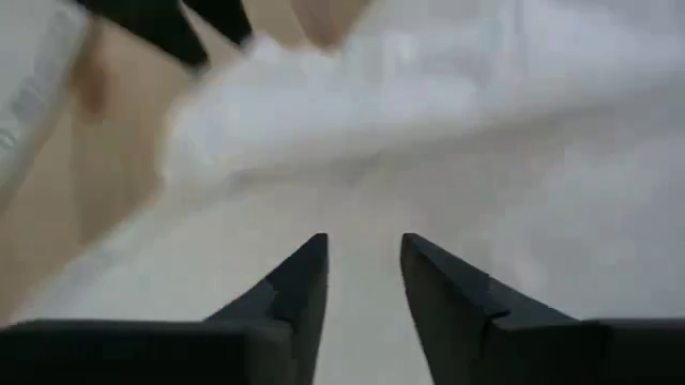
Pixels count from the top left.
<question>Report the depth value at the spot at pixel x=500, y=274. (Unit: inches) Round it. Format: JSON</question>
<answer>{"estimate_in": 7}</answer>
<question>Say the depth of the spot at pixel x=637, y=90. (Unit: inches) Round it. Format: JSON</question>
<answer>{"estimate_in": 7}</answer>
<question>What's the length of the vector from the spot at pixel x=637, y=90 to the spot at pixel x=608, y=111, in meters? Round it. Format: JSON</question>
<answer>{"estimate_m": 0.02}</answer>
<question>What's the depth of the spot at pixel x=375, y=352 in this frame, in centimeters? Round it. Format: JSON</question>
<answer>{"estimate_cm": 18}</answer>
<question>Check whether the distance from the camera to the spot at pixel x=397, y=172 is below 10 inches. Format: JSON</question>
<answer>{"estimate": true}</answer>
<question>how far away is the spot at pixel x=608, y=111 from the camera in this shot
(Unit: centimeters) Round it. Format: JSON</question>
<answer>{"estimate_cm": 18}</answer>
